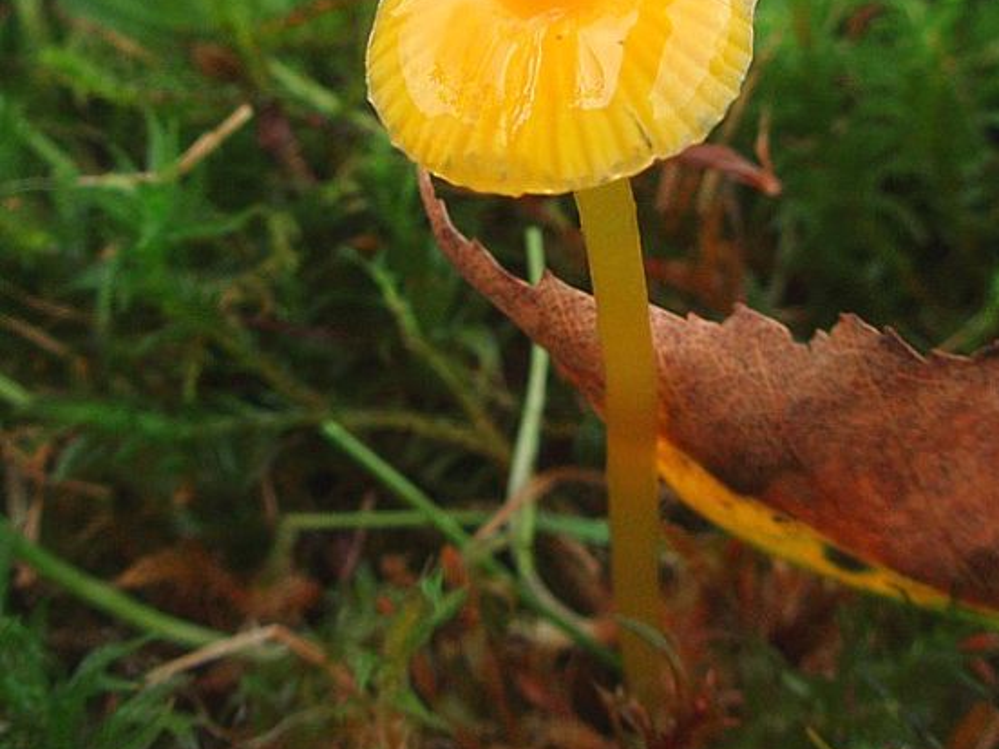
the mushroom stem @ (x=627, y=422) width across - 3 mm.
depth of the mushroom @ (x=570, y=113) - 117 mm.
